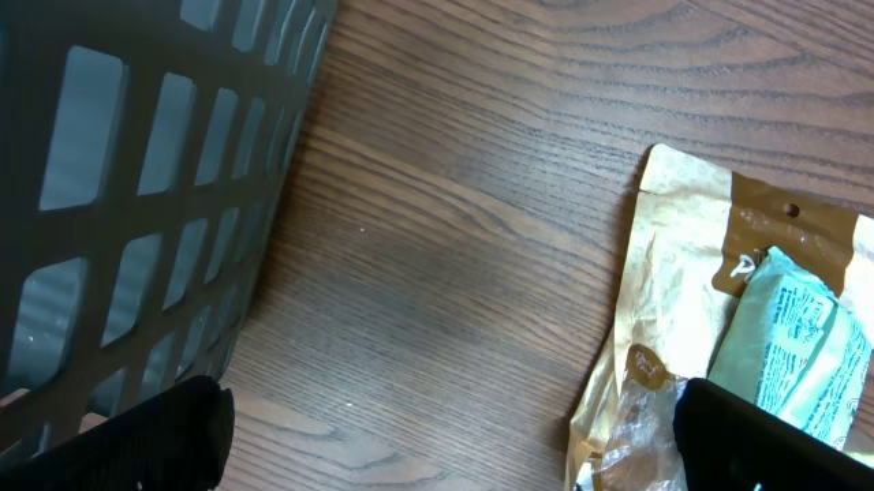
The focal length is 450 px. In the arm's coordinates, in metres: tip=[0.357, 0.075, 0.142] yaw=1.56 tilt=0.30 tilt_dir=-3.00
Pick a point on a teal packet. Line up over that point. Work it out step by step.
Teal packet: pixel (794, 356)
Spot straight below the gripper: (449, 263)
Error right in the image ≈ 0.153 m
Error up in the image ≈ -0.029 m
Image right, in the arm's axes = (cos(yaw), sin(yaw)) = (cos(1.56), sin(1.56)) = (0.011, 1.000)
Image up, in the arm's axes = (-sin(yaw), cos(yaw)) = (-1.000, 0.011)
Move = error right × image right + error up × image up = 0.153 × (0.011, 1.000) + (-0.029) × (-1.000, 0.011) = (0.031, 0.153) m
New position = tip + move = (0.357, 0.075) + (0.031, 0.153) = (0.388, 0.228) m
Distance to move = √(0.031² + 0.153²) = 0.156 m
Lined up before the move (within 0.02 m)? 0.156 ≥ 0.02, so no
